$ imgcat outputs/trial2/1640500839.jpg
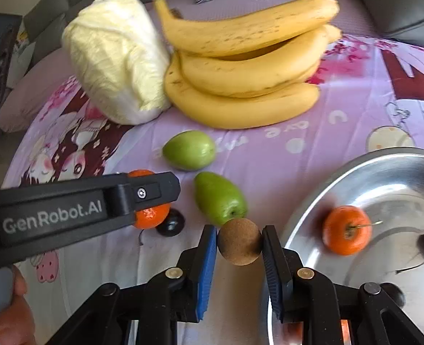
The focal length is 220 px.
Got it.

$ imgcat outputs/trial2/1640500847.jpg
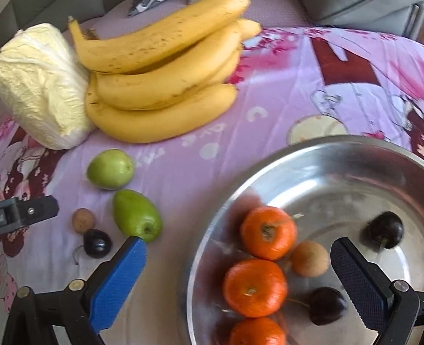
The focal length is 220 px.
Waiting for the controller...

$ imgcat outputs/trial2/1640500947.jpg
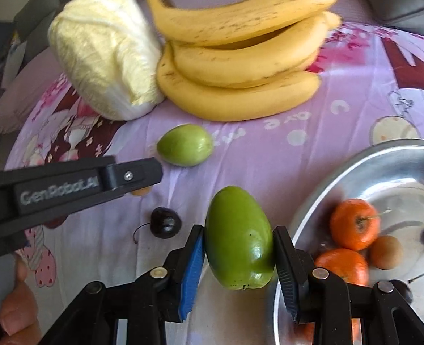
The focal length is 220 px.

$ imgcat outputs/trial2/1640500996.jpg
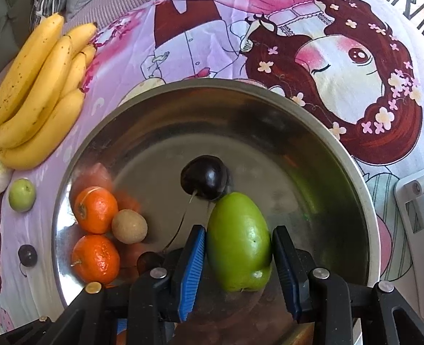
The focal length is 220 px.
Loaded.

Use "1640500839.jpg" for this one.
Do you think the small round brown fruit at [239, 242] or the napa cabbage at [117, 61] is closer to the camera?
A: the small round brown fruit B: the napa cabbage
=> A
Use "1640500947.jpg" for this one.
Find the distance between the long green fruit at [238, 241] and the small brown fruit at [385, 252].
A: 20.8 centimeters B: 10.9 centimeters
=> B
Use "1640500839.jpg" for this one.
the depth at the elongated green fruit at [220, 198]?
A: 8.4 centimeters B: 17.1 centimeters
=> B
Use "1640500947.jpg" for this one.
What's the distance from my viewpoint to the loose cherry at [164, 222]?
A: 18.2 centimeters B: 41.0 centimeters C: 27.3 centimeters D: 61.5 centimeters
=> A
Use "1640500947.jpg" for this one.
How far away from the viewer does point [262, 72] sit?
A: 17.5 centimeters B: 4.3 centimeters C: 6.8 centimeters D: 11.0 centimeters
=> A
